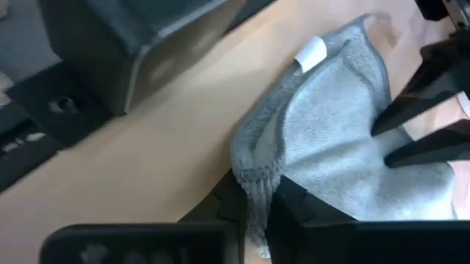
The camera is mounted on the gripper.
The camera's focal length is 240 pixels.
Operator: For alignment with the cloth near x=302, y=139, is a rightward move of the end effector required? Write 1 for yes and 0 for no.
Robot: 1
Operator: fingertips—the small white tag near x=311, y=56 distance, in centimetres? Roughly is fine.
Robot: The fingertips are 8 cm from the small white tag near x=311, y=56.
Operator: What is the remaining forward travel for the fingers to reach the cloth near x=302, y=139, in centimetres? Roughly is fine.
Robot: About 2 cm, forward only.
